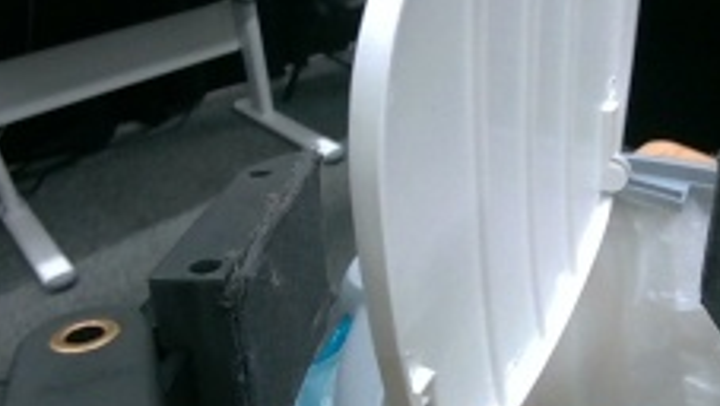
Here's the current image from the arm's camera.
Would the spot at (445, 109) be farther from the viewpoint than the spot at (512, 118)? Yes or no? No.
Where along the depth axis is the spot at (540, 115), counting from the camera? About 19.0 centimetres.
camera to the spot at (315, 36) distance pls About 241.4 centimetres.
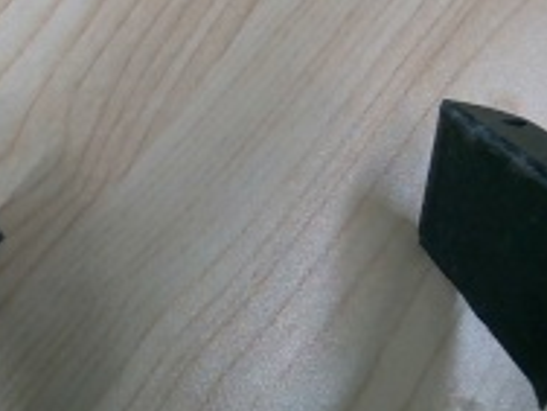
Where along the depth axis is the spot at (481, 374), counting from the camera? About 10.5 centimetres.
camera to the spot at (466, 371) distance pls About 10.5 centimetres.
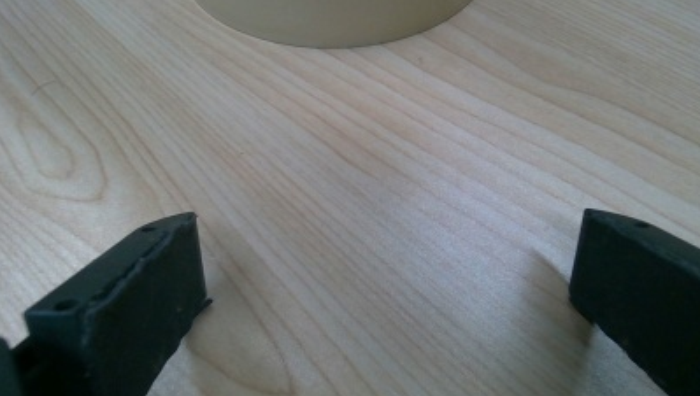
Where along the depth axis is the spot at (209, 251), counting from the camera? About 10.2 centimetres.
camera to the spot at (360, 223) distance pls About 10.6 centimetres.
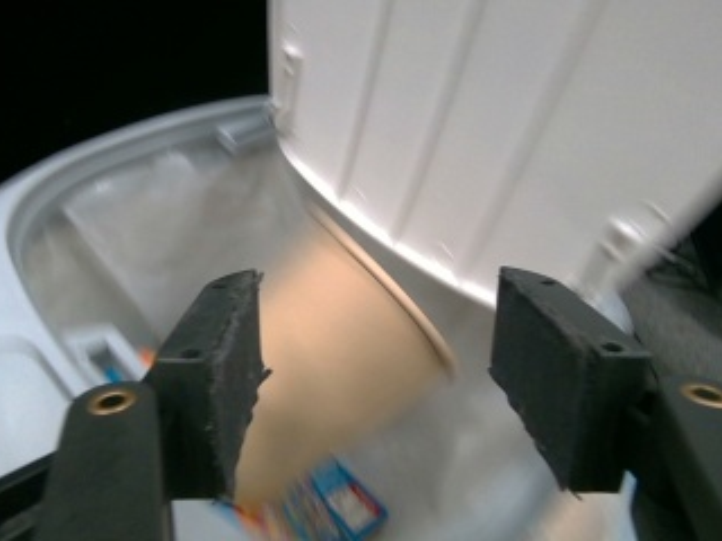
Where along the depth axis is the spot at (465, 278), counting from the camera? About 19.3 centimetres.
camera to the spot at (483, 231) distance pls About 18.2 centimetres.
